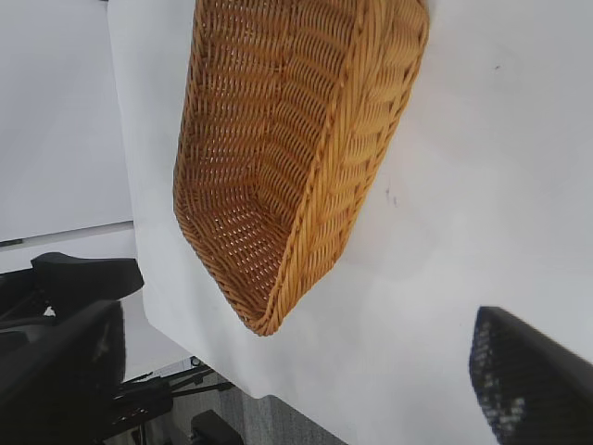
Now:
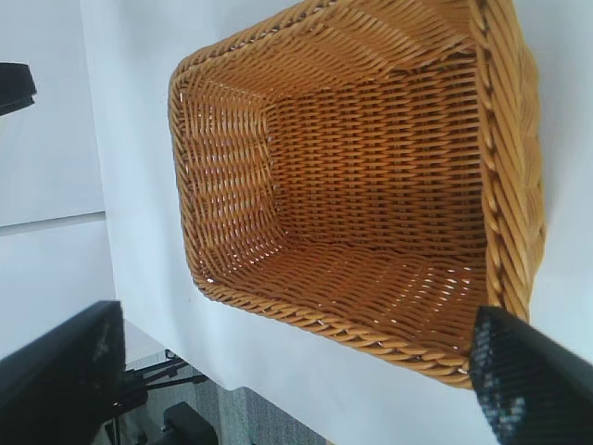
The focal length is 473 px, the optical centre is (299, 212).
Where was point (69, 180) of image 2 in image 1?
[98, 190]
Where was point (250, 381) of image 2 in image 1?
[275, 388]
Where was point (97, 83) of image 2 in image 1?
[125, 96]
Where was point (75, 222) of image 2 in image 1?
[104, 231]
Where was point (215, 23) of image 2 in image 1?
hidden
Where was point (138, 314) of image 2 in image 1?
[165, 321]
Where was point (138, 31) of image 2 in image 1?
[164, 45]
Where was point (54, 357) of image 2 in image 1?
on the gripper
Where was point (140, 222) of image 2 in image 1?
[166, 230]
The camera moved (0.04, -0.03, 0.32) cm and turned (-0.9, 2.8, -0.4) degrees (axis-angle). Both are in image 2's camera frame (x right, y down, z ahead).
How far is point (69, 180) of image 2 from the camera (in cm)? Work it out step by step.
Match in image 1: (98, 190)
Lens distortion: small
Without the rotation = (98, 190) rotated by (0.9, -2.8, 0.4) degrees = (70, 180)
Parallax in x = 70 − 69 = 1 px, too small to triangulate
Depth ≈ 84.3 cm
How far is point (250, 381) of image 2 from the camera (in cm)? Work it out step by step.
Match in image 1: (275, 388)
Lens distortion: small
Without the rotation = (275, 388) rotated by (0.9, -2.8, 0.4) degrees = (251, 380)
Parallax in x = 251 − 250 = 1 px, too small to triangulate
Depth ≈ 52.8 cm
